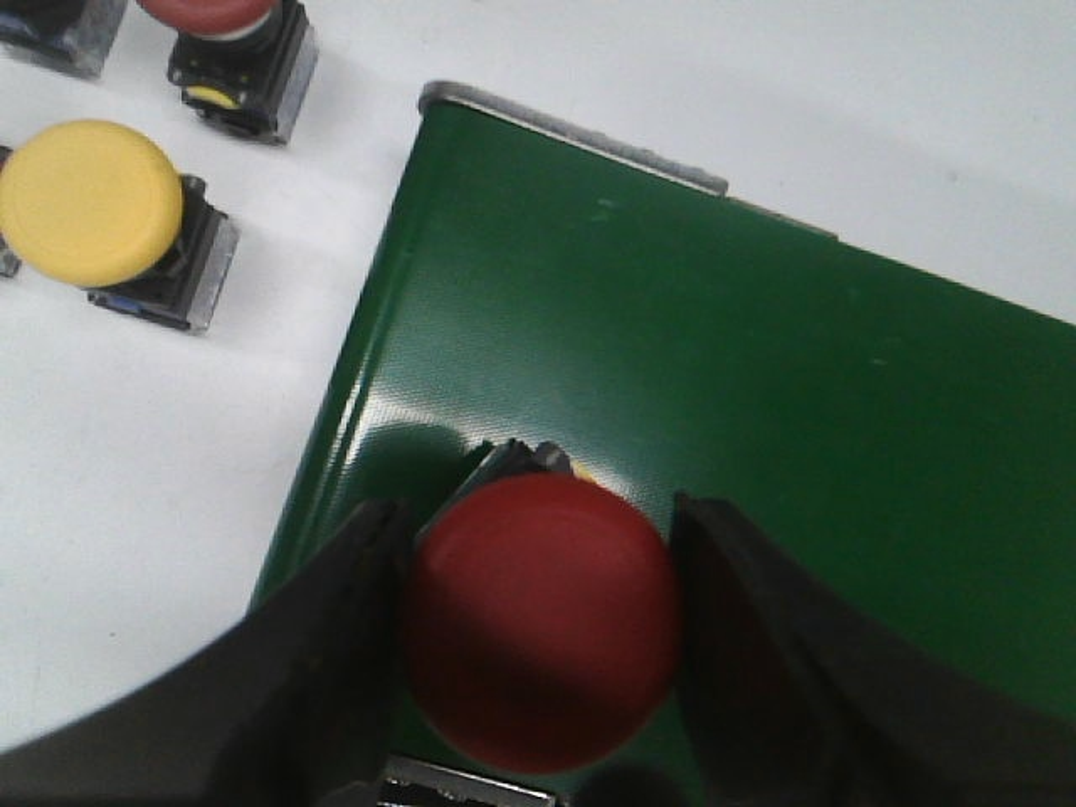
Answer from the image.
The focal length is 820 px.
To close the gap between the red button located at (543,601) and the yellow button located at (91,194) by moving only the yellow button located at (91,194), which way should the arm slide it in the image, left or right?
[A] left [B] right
[B] right
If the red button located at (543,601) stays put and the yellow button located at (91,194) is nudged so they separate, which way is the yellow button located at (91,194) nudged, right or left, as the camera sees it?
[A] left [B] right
[A] left
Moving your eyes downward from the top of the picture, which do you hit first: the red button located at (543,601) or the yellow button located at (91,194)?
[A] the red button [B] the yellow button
[B] the yellow button
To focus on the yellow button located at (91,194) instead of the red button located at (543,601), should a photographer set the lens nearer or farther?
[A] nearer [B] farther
[B] farther
